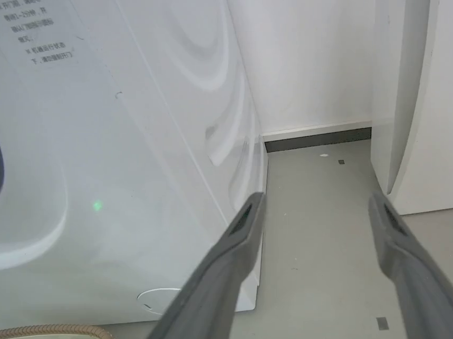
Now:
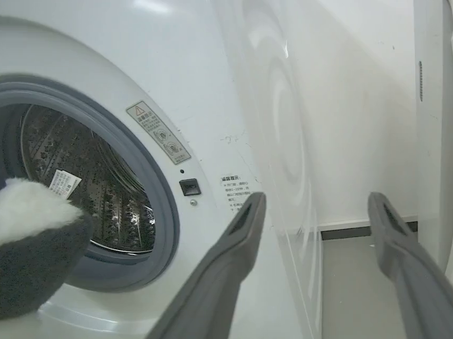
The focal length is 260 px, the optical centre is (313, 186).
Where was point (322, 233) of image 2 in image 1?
[266, 144]
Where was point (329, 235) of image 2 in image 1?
[274, 146]
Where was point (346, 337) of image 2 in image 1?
[290, 250]
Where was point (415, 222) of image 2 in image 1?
[368, 129]
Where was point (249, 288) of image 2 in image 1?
[122, 200]
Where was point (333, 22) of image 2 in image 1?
out of view
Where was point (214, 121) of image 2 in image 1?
out of view
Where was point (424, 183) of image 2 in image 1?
[381, 68]
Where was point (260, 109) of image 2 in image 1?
out of view
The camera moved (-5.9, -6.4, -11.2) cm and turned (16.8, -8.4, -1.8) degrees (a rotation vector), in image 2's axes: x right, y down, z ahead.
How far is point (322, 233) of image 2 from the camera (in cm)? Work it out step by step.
Same point in image 1: (266, 144)
Lens distortion: small
Corrected for the turn = (266, 144) rotated by (-16.8, 8.4, 1.8) degrees = (305, 220)
Parallax in x = 305 - 322 = -17 px
Pixels from centre = 305 - 313 = -8 px
Depth = (focal length * move right - pixels from centre * move ahead) / parallax = (260 * (-5.9) - (-8) * (-11.2)) / (-17) = (-1534 - 89.6) / (-17) = -1623.6 / (-17) = 95.5 cm
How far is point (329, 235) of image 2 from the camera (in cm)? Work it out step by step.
Same point in image 1: (274, 146)
Lens distortion: small
Corrected for the turn = (274, 146) rotated by (-16.8, 8.4, 1.8) degrees = (313, 222)
Parallax in x = 313 - 329 = -16 px
Pixels from centre = 313 - 313 = 0 px
Depth = (focal length * move right - pixels from centre * move ahead) / parallax = (260 * (-5.9) - 0 * (-11.2)) / (-16) = (-1534 - 0) / (-16) = -1534 / (-16) = 95.9 cm
